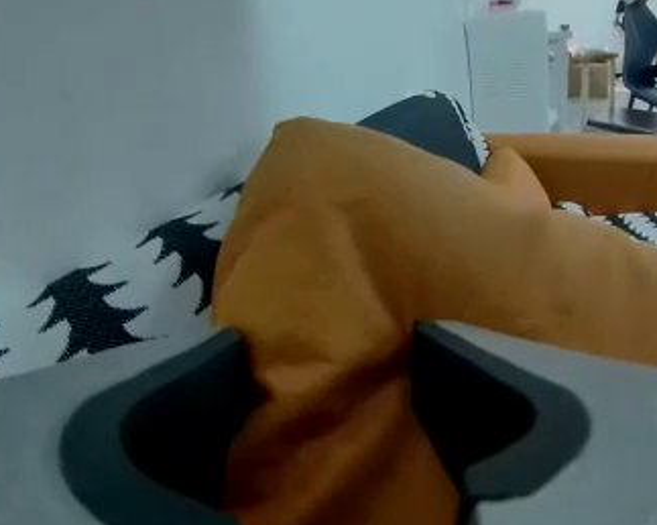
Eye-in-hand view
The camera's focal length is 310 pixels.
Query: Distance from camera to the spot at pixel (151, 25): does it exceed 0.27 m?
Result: No.
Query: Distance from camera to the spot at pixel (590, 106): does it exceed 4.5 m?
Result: No.
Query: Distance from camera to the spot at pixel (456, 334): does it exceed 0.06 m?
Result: Yes.
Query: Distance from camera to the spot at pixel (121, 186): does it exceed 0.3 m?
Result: No.
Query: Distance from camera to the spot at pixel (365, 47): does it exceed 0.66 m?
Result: No.
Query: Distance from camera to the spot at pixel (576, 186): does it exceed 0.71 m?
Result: No.
